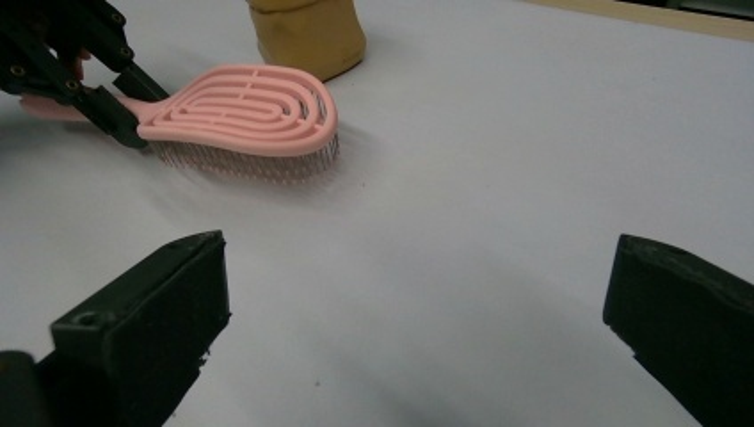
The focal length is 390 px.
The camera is fifteen centimetres above the table.
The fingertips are seven centimetres off the table.
